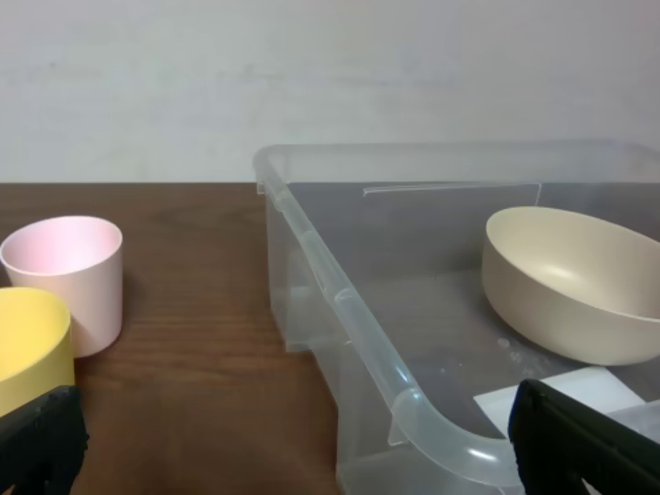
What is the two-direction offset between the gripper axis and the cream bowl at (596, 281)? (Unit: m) 0.269 meters right / 0.124 meters down.
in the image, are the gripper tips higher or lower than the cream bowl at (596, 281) Lower.
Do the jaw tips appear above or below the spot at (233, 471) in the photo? Above.
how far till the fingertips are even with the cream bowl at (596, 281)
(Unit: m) 0.266 meters.
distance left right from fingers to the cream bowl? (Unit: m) 0.269 meters right.
